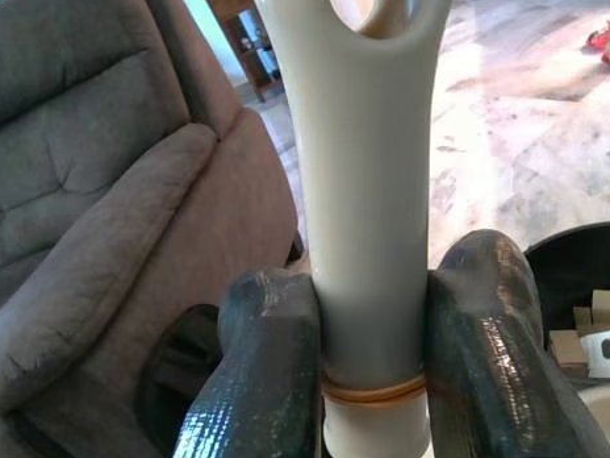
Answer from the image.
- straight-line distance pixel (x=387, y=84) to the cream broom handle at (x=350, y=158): 0.011 m
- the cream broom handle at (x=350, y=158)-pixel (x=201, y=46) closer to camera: the cream broom handle at (x=350, y=158)
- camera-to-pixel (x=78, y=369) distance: 0.815 m
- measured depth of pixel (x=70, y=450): 0.920 m
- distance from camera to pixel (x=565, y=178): 1.333 m
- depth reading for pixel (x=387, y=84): 0.072 m
